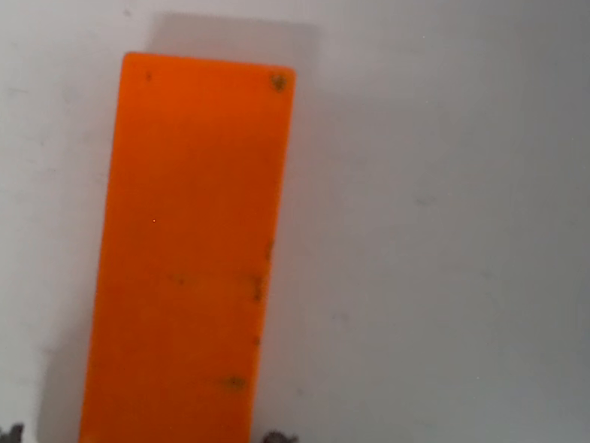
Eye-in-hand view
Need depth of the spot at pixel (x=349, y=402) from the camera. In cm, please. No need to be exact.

roughly 10 cm

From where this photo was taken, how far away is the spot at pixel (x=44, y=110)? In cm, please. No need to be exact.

roughly 8 cm

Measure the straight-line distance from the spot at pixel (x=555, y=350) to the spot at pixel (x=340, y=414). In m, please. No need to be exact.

roughly 0.04 m

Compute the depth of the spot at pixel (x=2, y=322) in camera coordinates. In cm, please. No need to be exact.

roughly 9 cm

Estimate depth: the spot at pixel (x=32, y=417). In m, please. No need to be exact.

roughly 0.09 m

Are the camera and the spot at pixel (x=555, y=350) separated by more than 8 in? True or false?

false

